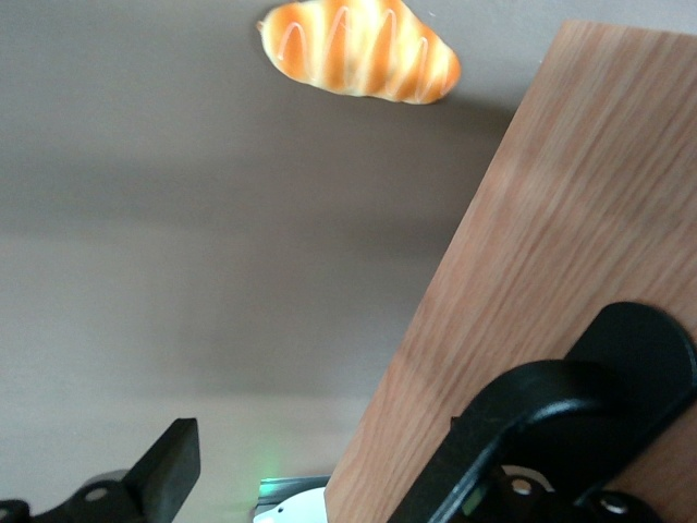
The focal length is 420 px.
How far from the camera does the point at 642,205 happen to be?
114 mm

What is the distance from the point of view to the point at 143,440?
467 mm

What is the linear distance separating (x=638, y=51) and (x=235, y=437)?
50.8cm

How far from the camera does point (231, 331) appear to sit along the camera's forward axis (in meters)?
0.405

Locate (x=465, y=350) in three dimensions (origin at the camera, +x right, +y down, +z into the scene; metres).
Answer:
(0.046, 0.033, 0.170)

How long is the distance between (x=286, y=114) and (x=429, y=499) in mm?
262

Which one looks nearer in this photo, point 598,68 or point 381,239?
point 598,68

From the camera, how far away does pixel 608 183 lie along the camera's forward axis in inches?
4.85

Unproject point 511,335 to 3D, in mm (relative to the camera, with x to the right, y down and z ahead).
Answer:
(56, 24, 149)

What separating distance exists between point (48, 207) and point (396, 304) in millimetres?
304

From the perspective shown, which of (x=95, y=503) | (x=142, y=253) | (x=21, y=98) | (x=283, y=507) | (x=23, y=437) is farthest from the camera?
(x=283, y=507)

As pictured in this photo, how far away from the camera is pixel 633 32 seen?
0.122 m

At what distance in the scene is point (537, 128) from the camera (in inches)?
5.94

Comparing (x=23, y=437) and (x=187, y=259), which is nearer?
(x=187, y=259)

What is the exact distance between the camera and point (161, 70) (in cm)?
27.1

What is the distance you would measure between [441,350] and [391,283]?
22.9 cm

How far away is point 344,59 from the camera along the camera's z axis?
0.844ft

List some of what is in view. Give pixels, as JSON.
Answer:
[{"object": "handle", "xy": [566, 418]}]
